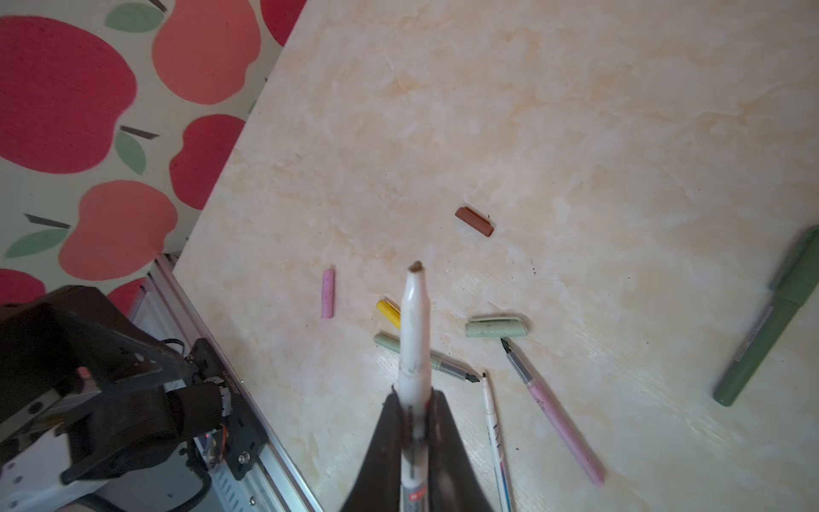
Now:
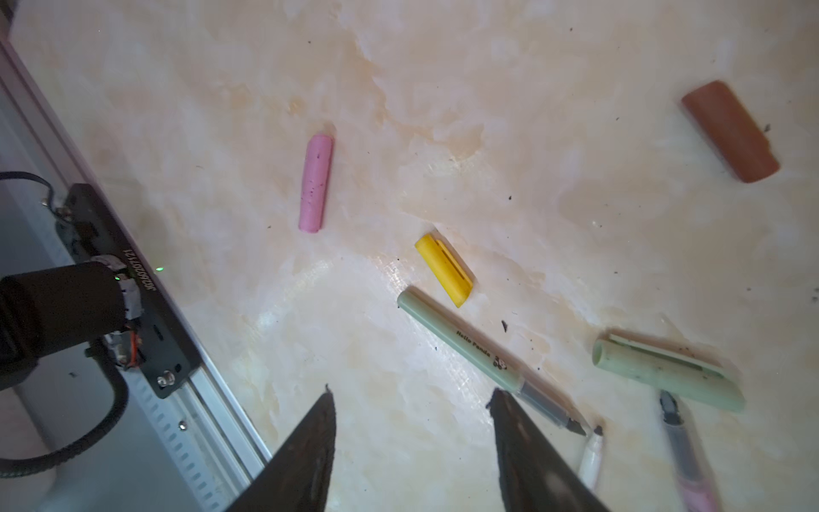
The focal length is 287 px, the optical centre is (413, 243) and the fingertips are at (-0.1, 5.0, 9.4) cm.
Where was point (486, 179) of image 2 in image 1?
[401, 267]
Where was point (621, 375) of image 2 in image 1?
[479, 337]
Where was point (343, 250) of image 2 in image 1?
[344, 324]
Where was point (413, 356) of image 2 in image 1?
[389, 374]
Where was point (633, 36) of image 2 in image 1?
[434, 198]
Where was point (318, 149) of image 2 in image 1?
[327, 276]
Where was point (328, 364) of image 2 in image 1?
[345, 401]
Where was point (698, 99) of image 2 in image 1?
[458, 213]
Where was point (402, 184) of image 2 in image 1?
[367, 280]
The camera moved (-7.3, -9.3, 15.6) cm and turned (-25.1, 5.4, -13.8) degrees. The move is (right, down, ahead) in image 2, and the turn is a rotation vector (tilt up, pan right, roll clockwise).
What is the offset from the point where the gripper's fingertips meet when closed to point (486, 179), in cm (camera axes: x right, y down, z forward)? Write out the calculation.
Same point in image 1: (401, 267)
Lens distortion: small
With the camera's turn undone = (401, 267) rotated by (25.1, -5.4, 13.8) degrees = (382, 130)
Shift in x = 382 − 486 = -104 px
Pixels from centre = 382 − 413 = -31 px
Depth = (focal length × move right − pixels from centre × move ahead) / shift = (287 × (-7.3) − (-31) × 15.6) / (-104) = (-2095.1 − (-483.6)) / (-104) = -1611.5 / (-104) = 15.5 cm
Right of the camera ≈ 4.0 cm
Down from the camera ≈ -3.3 cm
Offset = (right, down, depth) − fingertips = (4.0, -3.3, 15.5) − (-0.1, 5.0, 9.4) = (4.1, -8.3, 6.1) cm
Would the fingertips close on that exact spot? no
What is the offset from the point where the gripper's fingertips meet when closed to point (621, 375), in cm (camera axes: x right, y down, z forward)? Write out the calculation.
Same point in image 1: (479, 337)
Lens distortion: small
With the camera's turn undone = (479, 337) rotated by (25.1, -5.4, 13.8) degrees = (440, 218)
Shift in x = 440 − 621 = -181 px
Pixels from centre = 440 − 413 = 27 px
Depth = (focal length × move right − pixels from centre × move ahead) / shift = (287 × (-7.3) − 27 × 15.6) / (-181) = (-2095.1 − 421.2) / (-181) = -2516.3 / (-181) = 13.9 cm
Right of the camera ≈ 10.1 cm
Down from the camera ≈ 6.0 cm
Offset = (right, down, depth) − fingertips = (10.1, 6.0, 13.9) − (-0.1, 5.0, 9.4) = (10.2, 1.0, 4.5) cm
Would the fingertips close on that exact spot? no
